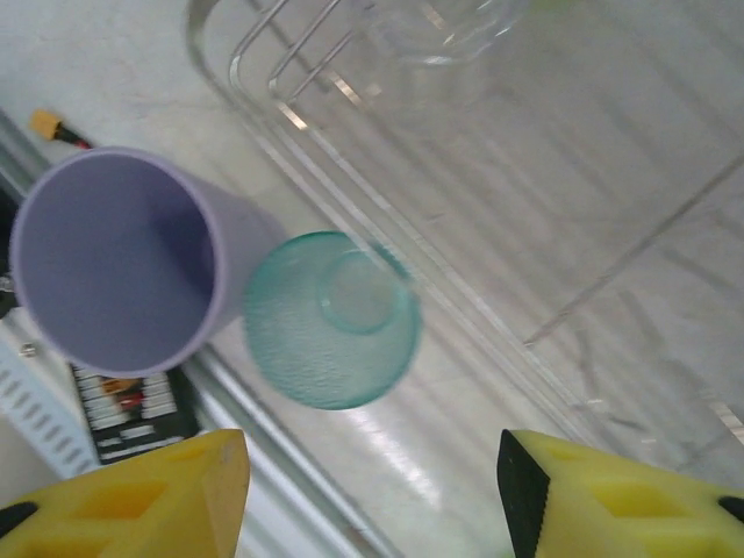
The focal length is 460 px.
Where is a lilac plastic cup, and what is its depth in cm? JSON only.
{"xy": [135, 256], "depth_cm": 23.1}
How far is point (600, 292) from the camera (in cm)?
27.1
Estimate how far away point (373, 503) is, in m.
0.302
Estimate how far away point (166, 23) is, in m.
0.286
